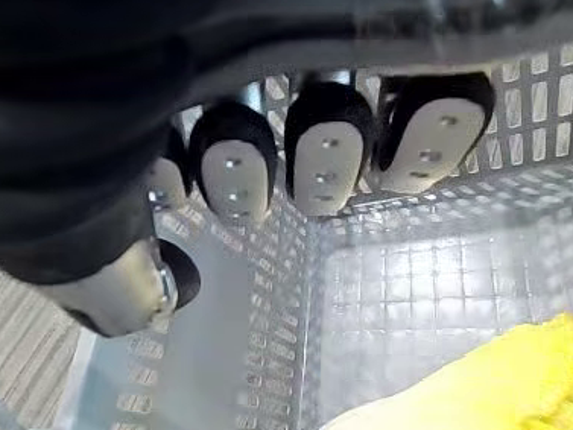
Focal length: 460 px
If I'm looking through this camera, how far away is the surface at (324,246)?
about 0.397 metres
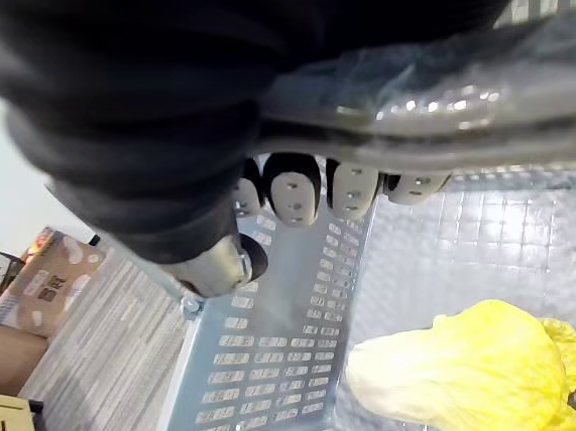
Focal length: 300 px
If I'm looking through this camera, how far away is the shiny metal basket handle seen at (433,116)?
about 0.052 metres
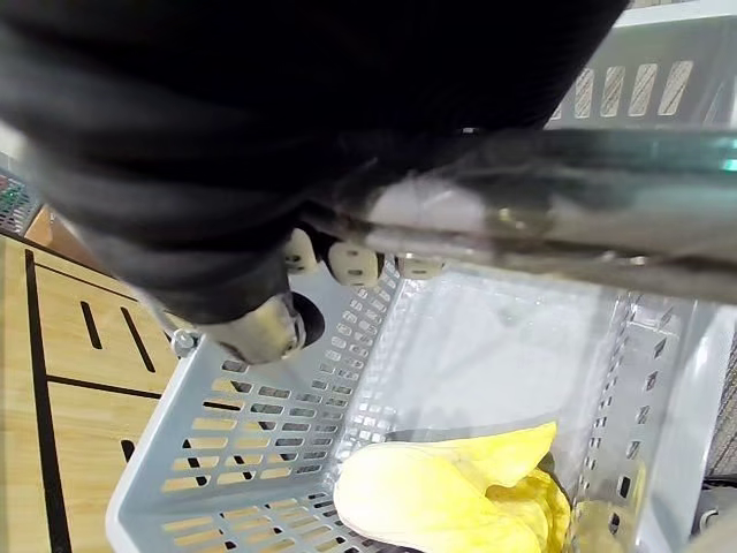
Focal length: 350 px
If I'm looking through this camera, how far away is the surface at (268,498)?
about 0.281 metres
